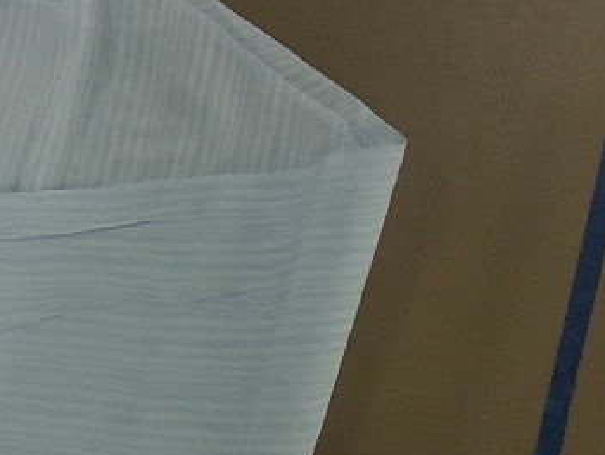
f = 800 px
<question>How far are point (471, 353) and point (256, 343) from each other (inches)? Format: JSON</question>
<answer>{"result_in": 3.5}</answer>
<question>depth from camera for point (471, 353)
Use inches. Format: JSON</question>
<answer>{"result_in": 13.0}</answer>
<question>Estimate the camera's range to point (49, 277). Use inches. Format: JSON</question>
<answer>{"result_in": 13.4}</answer>
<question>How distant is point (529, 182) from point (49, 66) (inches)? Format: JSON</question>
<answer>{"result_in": 8.4}</answer>
